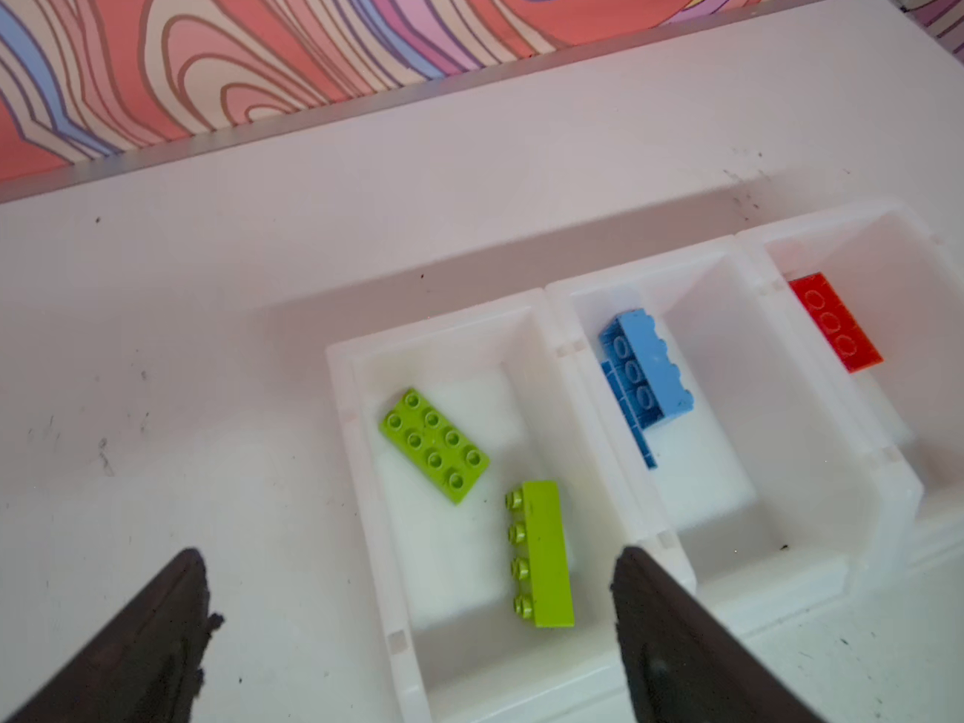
Input: If the arm slides the blue lego @ (x=646, y=383) to the right in the image, does that move it away from or toward the green brick @ (x=418, y=429)?
Output: away from
Input: For the longest reach from an image edge to the blue lego @ (x=646, y=383), should the arm enter from the left or right edge?
Output: left
